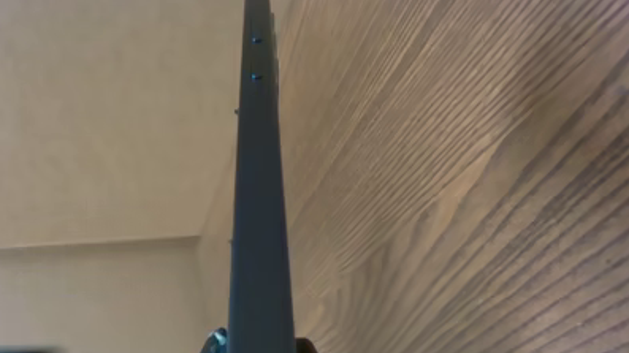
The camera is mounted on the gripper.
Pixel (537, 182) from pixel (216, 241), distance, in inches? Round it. Roughly 24 inches.
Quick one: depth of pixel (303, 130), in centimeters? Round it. It's about 48 centimeters away.
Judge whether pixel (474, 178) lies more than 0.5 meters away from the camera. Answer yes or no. No
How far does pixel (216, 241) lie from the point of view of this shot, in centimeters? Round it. Roughly 78 centimeters from the viewpoint.
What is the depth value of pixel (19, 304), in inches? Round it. Estimated at 32 inches.
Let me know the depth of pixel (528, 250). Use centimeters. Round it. The depth is 26 centimeters.
